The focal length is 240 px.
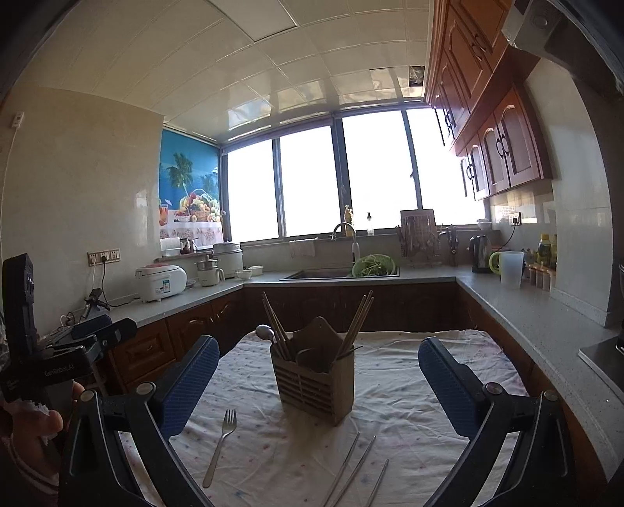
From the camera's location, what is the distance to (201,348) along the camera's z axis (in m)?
0.093

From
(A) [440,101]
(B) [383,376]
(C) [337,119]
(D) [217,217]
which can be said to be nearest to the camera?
(B) [383,376]

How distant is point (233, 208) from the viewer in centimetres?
251.3

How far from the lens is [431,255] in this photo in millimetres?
1601

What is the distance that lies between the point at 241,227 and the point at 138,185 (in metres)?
1.289

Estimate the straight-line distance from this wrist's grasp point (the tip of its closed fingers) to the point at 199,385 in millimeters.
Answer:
69

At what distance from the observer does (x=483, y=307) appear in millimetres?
767

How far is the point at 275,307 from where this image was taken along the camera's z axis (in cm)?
162.6

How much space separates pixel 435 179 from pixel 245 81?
5.729ft

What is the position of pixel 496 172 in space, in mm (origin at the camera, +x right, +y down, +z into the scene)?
(983, -521, 966)

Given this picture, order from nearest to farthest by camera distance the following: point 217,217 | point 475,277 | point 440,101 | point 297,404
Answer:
point 297,404 < point 475,277 < point 440,101 < point 217,217

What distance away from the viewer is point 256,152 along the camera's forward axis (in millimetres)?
2338

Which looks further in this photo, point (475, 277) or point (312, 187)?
point (312, 187)

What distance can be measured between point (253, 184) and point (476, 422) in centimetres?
263.0

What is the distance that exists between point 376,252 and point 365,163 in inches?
32.94

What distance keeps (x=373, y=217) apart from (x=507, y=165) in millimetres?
1304

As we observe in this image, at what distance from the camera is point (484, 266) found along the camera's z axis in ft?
3.898

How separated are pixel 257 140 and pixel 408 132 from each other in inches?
60.81

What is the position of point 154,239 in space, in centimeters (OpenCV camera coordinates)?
(-123.4, -21.3, 151.0)

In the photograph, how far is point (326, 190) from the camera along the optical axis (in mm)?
2175

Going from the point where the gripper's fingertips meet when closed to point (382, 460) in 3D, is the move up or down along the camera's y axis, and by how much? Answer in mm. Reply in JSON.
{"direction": "down", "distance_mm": 255}

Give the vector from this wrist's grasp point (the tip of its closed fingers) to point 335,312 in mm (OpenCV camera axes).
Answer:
(113, 244, 1368)

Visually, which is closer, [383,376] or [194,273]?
[383,376]

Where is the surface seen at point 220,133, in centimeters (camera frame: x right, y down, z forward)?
(-104.7, -146.1, 217.1)

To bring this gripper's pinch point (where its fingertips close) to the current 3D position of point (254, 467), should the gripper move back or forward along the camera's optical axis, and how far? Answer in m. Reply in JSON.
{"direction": "forward", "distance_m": 0.136}

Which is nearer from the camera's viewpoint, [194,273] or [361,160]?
[194,273]

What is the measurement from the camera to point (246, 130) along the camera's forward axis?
2.219 meters
